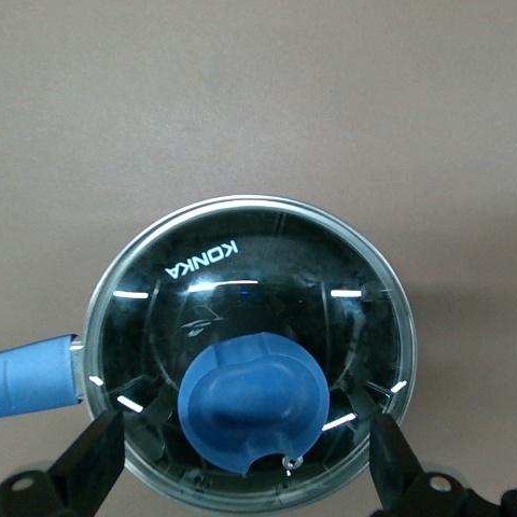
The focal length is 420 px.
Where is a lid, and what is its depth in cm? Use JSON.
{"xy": [261, 392], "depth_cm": 16.8}
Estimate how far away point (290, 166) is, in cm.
28.8
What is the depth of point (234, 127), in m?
0.283
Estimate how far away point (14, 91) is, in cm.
27.3
